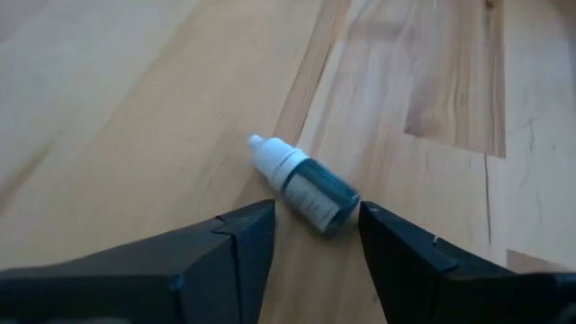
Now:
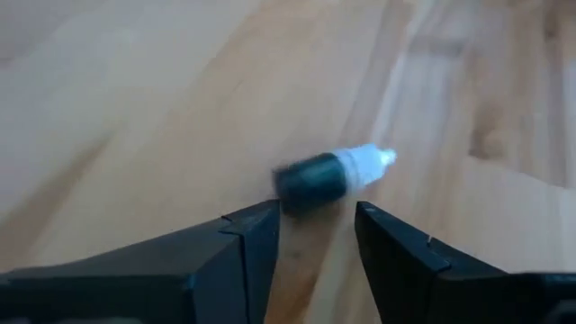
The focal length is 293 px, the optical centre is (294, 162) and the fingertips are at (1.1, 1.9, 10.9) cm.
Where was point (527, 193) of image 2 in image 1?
[463, 165]
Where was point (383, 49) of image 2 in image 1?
[321, 38]
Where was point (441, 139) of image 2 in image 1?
[377, 120]
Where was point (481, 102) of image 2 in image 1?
[418, 81]
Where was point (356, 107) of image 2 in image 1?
[292, 97]
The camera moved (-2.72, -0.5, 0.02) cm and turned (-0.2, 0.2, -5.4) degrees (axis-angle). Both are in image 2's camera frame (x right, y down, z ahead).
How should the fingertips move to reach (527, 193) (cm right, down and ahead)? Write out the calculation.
Same point in image 1: (463, 165)
Lens distortion: small
Corrected for the turn = (463, 165) rotated by (0.2, -0.2, 5.4) degrees = (461, 180)
Shift in x = 461 - 527 = -66 px
Pixels from centre = 461 - 294 = 167 px
Depth = (focal length * move right - pixels from centre * move ahead) / shift = (293 * (-2.72) - 167 * 0.02) / (-66) = (-796.96 - 3.34) / (-66) = -800.3 / (-66) = 12.1 cm
Right of the camera ≈ 9.8 cm
Down from the camera ≈ 1.3 cm
From the fingertips = (right, down, depth) - fingertips = (9.8, 1.3, 12.1) - (1.1, 1.9, 10.9) = (8.7, -0.6, 1.2) cm
Between the fingers? no
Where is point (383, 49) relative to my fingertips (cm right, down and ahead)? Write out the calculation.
Same point in image 1: (321, 38)
Lens distortion: small
Corrected for the turn = (321, 38) rotated by (0.2, -0.2, 5.4) degrees = (332, 40)
Shift in x = 332 - 383 = -51 px
Pixels from centre = 332 - 294 = 38 px
Depth = (focal length * move right - pixels from centre * move ahead) / shift = (293 * (-2.72) - 38 * 0.02) / (-51) = (-796.96 - 0.76) / (-51) = -797.72 / (-51) = 15.6 cm
Right of the camera = (x - centre x) * depth / focal length = (383 - 294) * 15.6 / 293 = 4.7 cm
Down from the camera = (y - centre y) * depth / focal length = (49 - 162) * 15.6 / 293 = -6.0 cm
From the fingertips = (right, down, depth) - fingertips = (4.7, -6.0, 15.6) - (1.1, 1.9, 10.9) = (3.6, -7.9, 4.7) cm
Between the fingers? no
